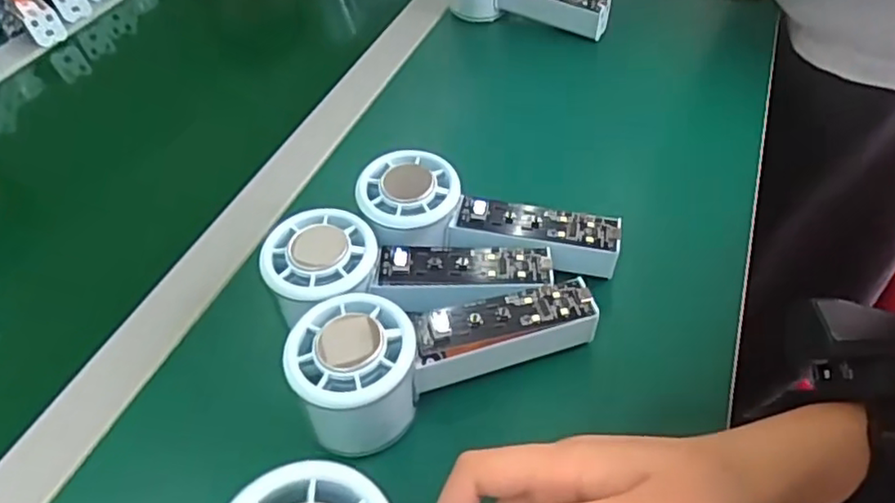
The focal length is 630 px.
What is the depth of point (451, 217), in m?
0.348
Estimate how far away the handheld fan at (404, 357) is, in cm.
31.4
